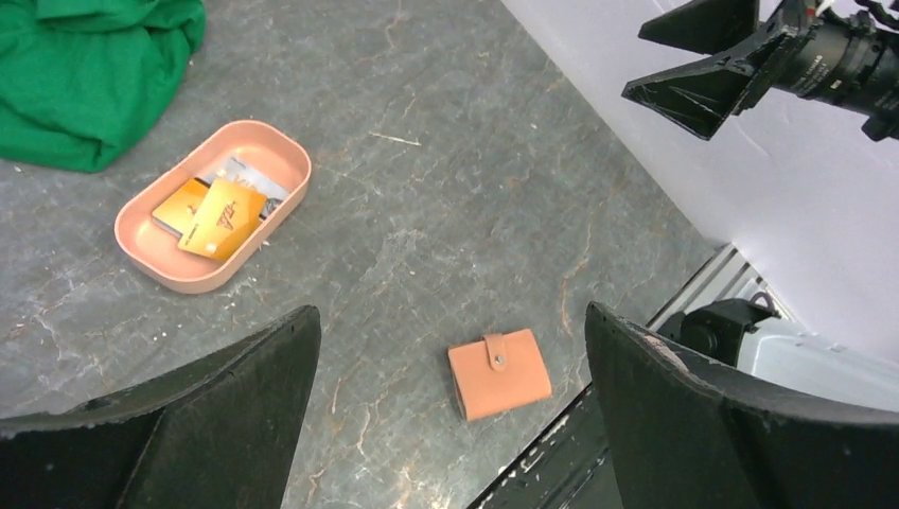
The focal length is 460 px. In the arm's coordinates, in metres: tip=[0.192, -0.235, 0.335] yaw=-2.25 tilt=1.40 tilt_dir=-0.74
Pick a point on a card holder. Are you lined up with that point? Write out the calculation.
Card holder: pixel (500, 376)
Where the gripper would land if it went straight down: (330, 438)
Gap right in the image: about 0.164 m
Gap up in the image: about 0.066 m
Image right, in the arm's axes = (cos(yaw), sin(yaw)) = (cos(-2.25), sin(-2.25)) = (-0.628, -0.778)
Image up, in the arm's axes = (-sin(yaw), cos(yaw)) = (0.778, -0.628)
Move = gap right * image right + gap up * image up = 0.164 * (-0.628, -0.778) + 0.066 * (0.778, -0.628) = (-0.052, -0.169) m
Goal = tip + move = (0.192, -0.235) + (-0.052, -0.169) = (0.140, -0.404) m
Distance to move = sqrt((-0.052)^2 + (-0.169)^2) = 0.177 m
Lined up (within 0.02 m)? 0.177 >= 0.02, so no
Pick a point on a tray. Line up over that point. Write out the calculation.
Tray: pixel (186, 273)
Where the gripper would land if it went straight down: (330, 438)
Gap right in the image: about -0.152 m
Gap up in the image: about 0.137 m
Image right, in the arm's axes = (cos(yaw), sin(yaw)) = (cos(-2.25), sin(-2.25)) = (-0.628, -0.778)
Image up, in the arm's axes = (-sin(yaw), cos(yaw)) = (0.778, -0.628)
Move = gap right * image right + gap up * image up = -0.152 * (-0.628, -0.778) + 0.137 * (0.778, -0.628) = (0.202, 0.032) m
Goal = tip + move = (0.192, -0.235) + (0.202, 0.032) = (0.394, -0.203) m
Distance to move = sqrt(0.202^2 + 0.032^2) = 0.205 m
Lined up before moving (within 0.02 m)? 0.205 >= 0.02, so no
